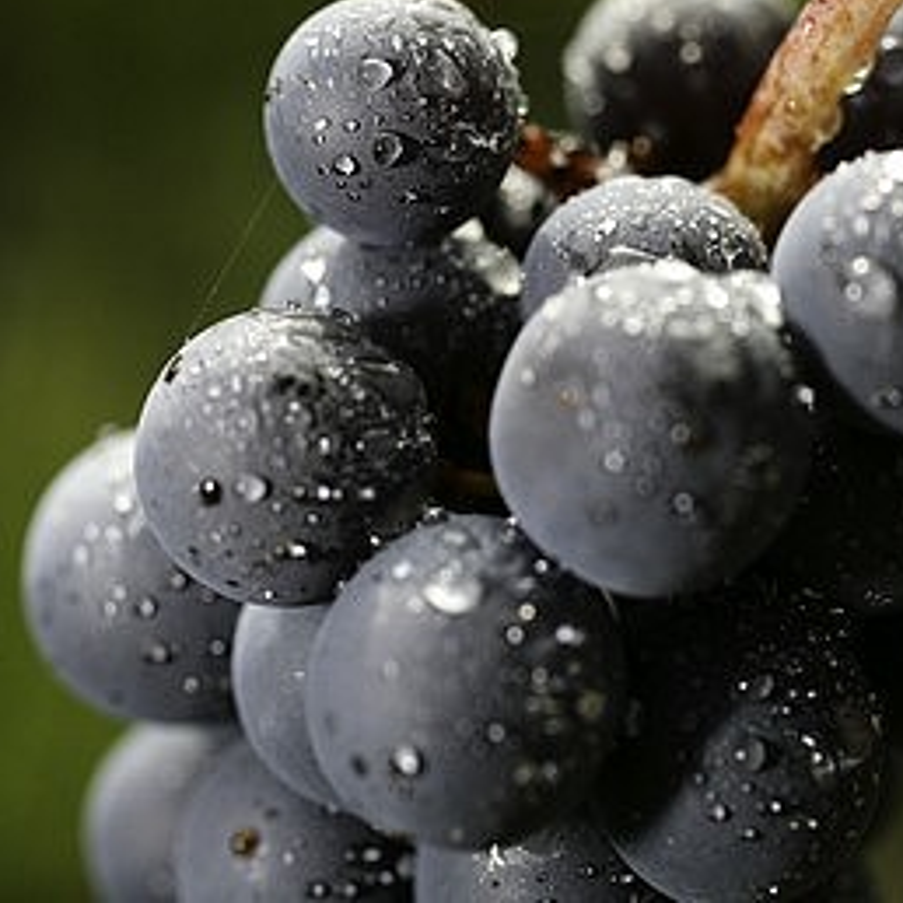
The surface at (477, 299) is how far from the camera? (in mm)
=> 167 mm.
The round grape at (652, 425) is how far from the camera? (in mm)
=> 145 mm.
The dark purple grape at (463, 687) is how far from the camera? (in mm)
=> 148 mm.
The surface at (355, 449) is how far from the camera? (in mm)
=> 155 mm.
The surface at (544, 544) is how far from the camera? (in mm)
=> 149 mm.
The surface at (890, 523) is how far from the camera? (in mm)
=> 156 mm.
